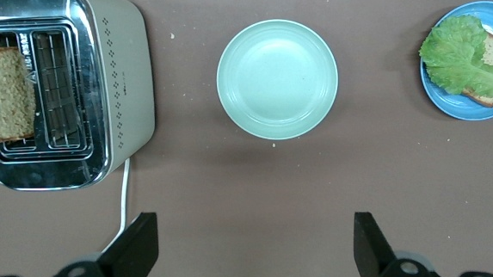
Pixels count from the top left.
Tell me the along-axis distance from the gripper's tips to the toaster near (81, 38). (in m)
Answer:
0.222 m.
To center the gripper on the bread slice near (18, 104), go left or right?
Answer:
Left for the bread slice near (18, 104).
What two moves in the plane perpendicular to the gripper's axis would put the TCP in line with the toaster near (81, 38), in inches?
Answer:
Move the gripper 8.4 in left and 4.2 in up.
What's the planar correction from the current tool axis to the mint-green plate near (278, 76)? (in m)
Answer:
Shift 0.010 m right and 0.055 m up.
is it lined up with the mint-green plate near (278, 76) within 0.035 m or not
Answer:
No
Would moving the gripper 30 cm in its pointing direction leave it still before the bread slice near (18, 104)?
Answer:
No
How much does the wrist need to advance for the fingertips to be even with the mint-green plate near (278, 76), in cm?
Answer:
Still 40.9 cm.
